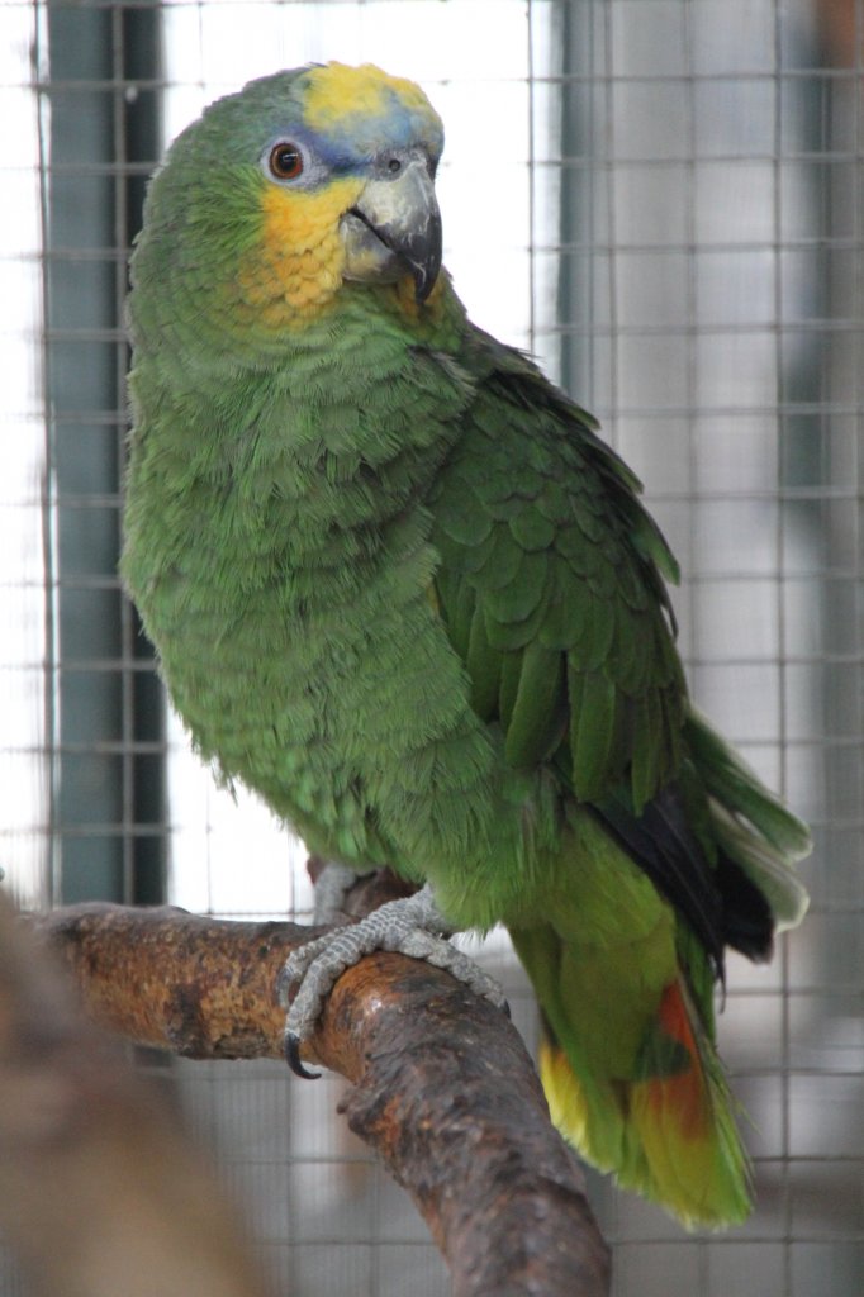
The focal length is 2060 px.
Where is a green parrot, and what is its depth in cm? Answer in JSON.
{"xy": [433, 616], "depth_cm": 51.0}
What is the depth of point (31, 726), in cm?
68.7
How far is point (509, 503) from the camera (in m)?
0.521
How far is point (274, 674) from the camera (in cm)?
50.9
